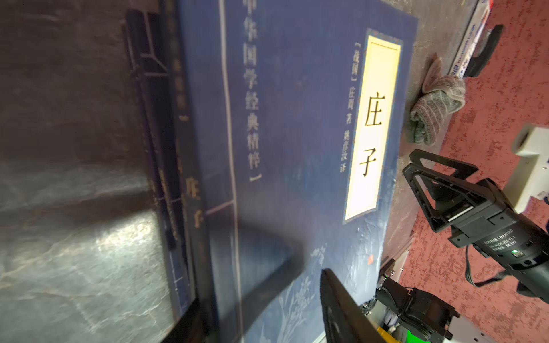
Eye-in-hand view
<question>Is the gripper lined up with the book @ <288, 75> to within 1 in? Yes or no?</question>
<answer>no</answer>
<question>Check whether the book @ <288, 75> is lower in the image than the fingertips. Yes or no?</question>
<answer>no</answer>
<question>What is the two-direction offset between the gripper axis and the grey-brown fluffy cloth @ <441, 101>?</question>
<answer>right by 11.4 in; up by 1.5 in</answer>
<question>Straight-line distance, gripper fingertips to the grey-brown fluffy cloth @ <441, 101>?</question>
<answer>about 15.9 in</answer>
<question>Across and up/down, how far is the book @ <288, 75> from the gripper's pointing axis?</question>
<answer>right by 0.2 in; up by 3.4 in</answer>
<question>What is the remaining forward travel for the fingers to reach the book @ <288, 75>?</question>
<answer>about 0.5 in</answer>
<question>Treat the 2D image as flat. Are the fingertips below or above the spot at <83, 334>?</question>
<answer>above</answer>
